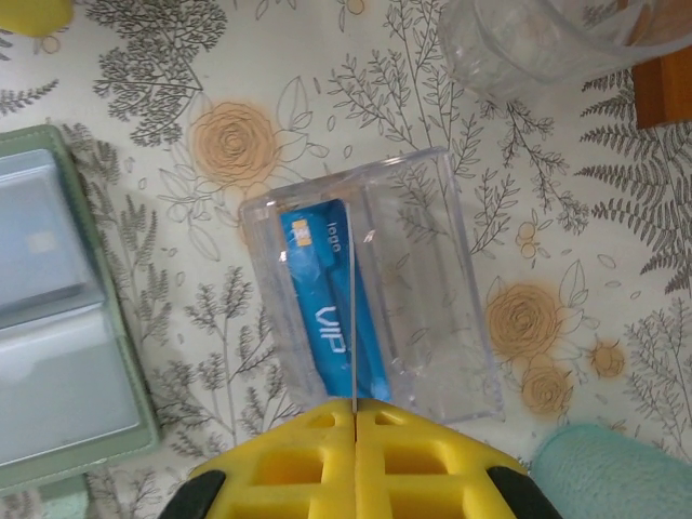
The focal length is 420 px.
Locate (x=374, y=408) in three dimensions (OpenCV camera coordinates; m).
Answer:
(0.005, 0.030, 0.084)

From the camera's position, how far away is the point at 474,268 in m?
0.220

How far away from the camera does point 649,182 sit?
22.7cm

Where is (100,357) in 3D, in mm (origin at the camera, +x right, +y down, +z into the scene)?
(-116, 46, 195)

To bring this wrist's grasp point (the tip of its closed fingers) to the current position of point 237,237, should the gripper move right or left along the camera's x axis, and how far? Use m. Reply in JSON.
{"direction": "left", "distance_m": 0.055}

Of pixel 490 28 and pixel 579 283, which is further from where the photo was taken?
pixel 579 283

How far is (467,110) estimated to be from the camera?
0.212 m

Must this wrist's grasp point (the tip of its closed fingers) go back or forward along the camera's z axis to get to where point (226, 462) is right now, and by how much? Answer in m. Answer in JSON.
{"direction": "back", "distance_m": 0.028}

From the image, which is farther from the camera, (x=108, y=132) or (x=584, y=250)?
(x=584, y=250)

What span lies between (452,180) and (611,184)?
0.089m

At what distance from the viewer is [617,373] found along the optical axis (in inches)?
9.24

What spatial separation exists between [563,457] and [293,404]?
13.9 centimetres

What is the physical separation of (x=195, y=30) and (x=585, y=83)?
197 millimetres

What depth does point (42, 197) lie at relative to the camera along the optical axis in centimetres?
18.1

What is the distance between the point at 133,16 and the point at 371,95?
0.377ft

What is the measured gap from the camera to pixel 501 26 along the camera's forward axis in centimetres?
14.7

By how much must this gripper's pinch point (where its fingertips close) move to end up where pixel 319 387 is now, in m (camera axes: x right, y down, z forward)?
(-0.016, 0.030, 0.122)

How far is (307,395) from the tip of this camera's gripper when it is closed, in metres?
0.128

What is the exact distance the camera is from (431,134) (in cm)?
21.1

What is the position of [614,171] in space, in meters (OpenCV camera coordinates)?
(0.142, -0.047, 0.224)

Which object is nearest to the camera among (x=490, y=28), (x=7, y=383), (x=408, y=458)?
(x=408, y=458)

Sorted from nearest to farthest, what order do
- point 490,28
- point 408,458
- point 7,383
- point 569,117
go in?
point 408,458 → point 490,28 → point 7,383 → point 569,117

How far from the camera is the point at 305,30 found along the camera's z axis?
0.656ft

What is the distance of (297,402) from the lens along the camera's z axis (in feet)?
0.706

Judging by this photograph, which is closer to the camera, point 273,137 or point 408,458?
point 408,458

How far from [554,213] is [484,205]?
39mm

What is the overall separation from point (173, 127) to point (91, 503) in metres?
0.189
